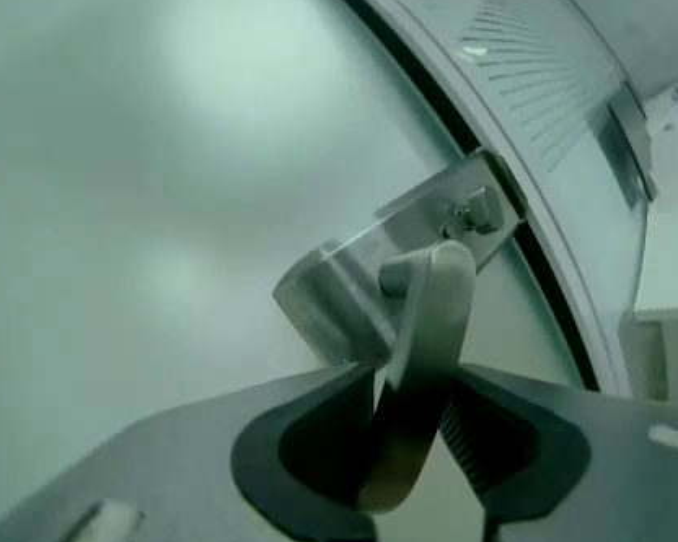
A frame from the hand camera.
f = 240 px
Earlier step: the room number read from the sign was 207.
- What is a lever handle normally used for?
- It is used to unlatch and open or close a door.
- I want to know how far the lever handle seen at column 426, row 323 is from point column 297, row 282. I need it in inches.
- 2.9 in
- Quick one: depth of the lever handle seen at column 426, row 323 (inches)?
- 3.5 in
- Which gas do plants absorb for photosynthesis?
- Carbon dioxide.
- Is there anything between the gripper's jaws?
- Yes, a metal lever is between the jaws.
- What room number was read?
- Room 207.
- Can you tell how far the point seen at column 437, row 214 is from the camera (inches)?
- 5.2 in
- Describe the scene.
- A gripper with dark, ridged finger pads is at a metal lever handle on a frosted, greenish door or panel. The handle is mounted on a shiny metal fitting near the panel's edge. A pale, curved-looking frame and a striped panel are visible at the upper right.
